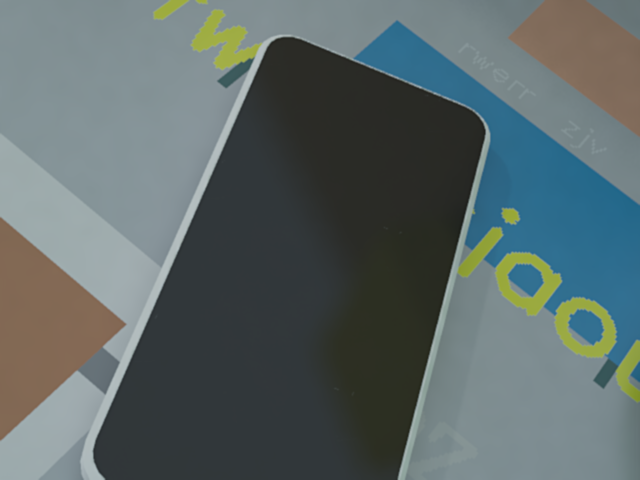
Is the spot at (226, 222) nearer than 20 centimeters to the camera or not? Answer yes or no.
Answer:
no
How far back from the lens is the spot at (86, 376)? In centimeters, please. Round it.
Answer:
27
Please compute the straight-line distance between the spot at (367, 253) and the spot at (340, 149). In centimeters, please. Round it.
Answer:
3
how far between the spot at (86, 376) and the spot at (382, 295)
In centimeters, please. Round it.
Answer:
8
Which is nearest the camera out of the spot at (81, 175) and the spot at (523, 21)?
Answer:
spot at (81, 175)
Distance, the spot at (523, 21) to the spot at (81, 175)? In centimeters, please. Round it.
Answer:
16
Depth to the spot at (367, 253), please. In centimeters, please. Round it.
Answer:
30
